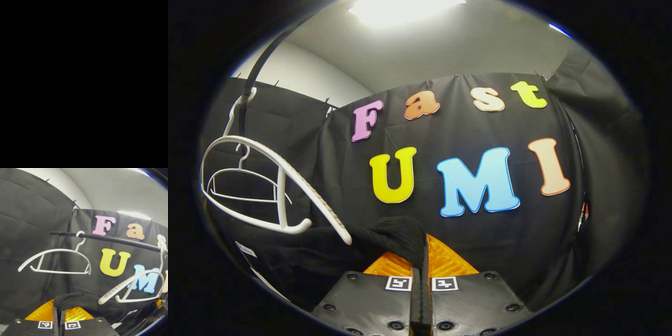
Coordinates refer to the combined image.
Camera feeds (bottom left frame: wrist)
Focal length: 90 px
Find the depth of the black rail at pixel [131, 243].
[1] 148.2 centimetres
[2] 27.4 centimetres
[3] 48.1 centimetres
[4] 84.4 centimetres
2
For my depth test, please say which of point [112, 217] and point [50, 285] is the farther object.
[1] point [50, 285]
[2] point [112, 217]
2
depth from camera for point [25, 301]
[1] 259.6 centimetres
[2] 134.8 centimetres
[3] 36.4 centimetres
[4] 70.0 centimetres
4
From the camera, how far is point [123, 221]?
[1] 19.7 centimetres
[2] 63.0 centimetres
[3] 112.7 centimetres
[4] 35.2 centimetres
3
